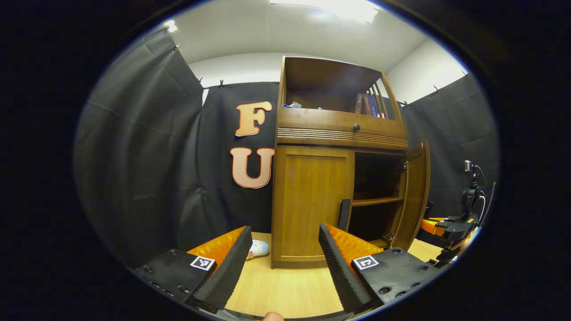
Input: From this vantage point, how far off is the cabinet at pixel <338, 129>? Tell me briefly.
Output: Somewhere near 18.7 in.
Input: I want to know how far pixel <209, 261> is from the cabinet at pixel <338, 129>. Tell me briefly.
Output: Estimated: 20.6 in.
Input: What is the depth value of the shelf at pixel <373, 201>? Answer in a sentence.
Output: Its depth is about 18.5 in.
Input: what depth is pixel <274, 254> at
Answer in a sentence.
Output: The depth is 18.0 in.
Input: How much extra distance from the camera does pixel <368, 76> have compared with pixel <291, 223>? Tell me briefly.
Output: 5.6 in.
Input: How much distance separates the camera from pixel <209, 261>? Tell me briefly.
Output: Around 2.5 in.
